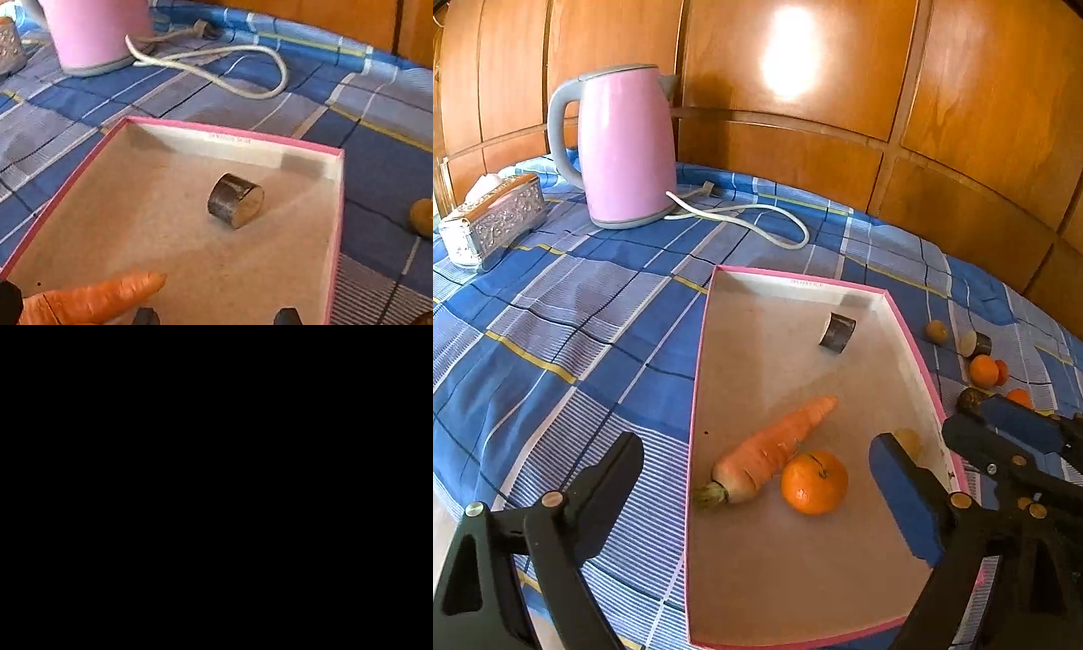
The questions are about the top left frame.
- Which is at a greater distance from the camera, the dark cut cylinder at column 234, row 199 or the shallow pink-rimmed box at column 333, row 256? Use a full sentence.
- Comparing how far the dark cut cylinder at column 234, row 199 and the shallow pink-rimmed box at column 333, row 256 are from the camera, the farther is the dark cut cylinder.
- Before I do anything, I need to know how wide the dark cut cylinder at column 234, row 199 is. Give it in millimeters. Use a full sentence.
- To grasp the dark cut cylinder at column 234, row 199, the gripper must open about 37 mm.
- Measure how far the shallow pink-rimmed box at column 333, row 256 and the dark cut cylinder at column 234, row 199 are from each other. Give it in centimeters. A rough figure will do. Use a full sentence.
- Measured point to point, the shallow pink-rimmed box at column 333, row 256 and the dark cut cylinder at column 234, row 199 are 7 cm apart.
